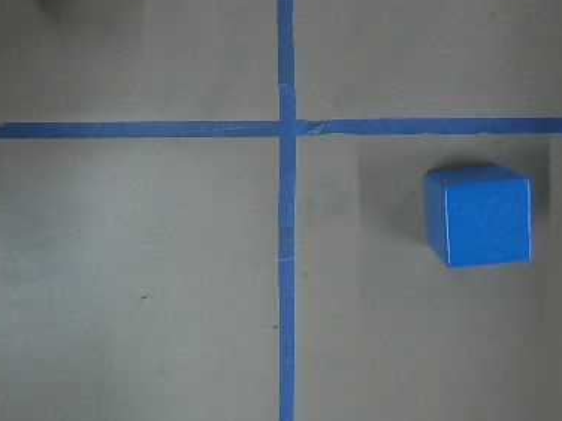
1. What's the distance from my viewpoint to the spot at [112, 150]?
I'd say 43.1 centimeters.
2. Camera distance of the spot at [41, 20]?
Roughly 41.4 centimeters.
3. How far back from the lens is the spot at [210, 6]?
The spot at [210, 6] sits about 41.5 centimeters away.
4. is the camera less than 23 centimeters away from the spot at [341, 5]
Nope
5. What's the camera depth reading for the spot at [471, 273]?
45.2 centimeters from the camera.
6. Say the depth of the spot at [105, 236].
About 44.2 centimeters from the camera.
